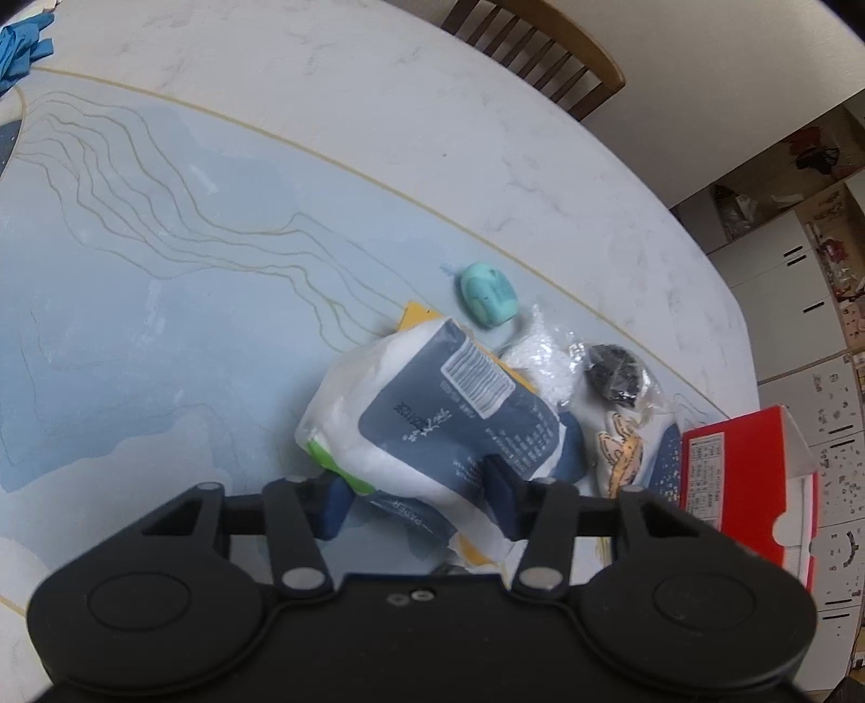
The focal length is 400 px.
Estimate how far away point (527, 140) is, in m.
0.338
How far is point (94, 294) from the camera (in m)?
0.136
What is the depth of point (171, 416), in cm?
14.4
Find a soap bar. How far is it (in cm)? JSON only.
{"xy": [487, 293], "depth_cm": 22.1}
